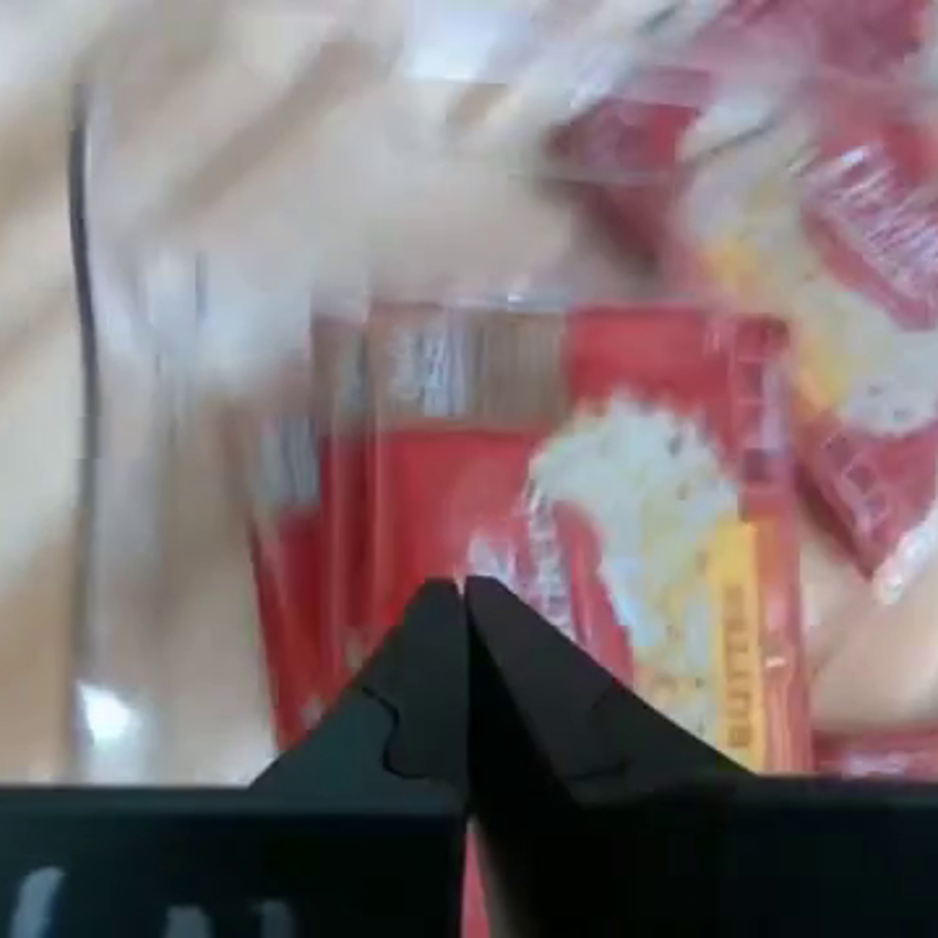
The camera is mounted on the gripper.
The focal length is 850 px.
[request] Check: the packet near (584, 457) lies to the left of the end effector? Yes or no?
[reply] no
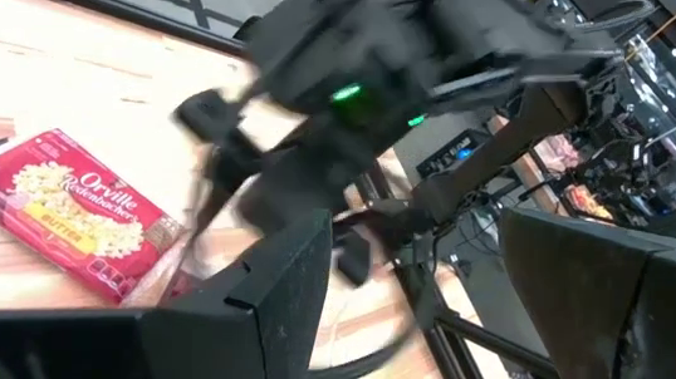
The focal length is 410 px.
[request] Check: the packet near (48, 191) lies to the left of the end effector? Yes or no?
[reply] yes
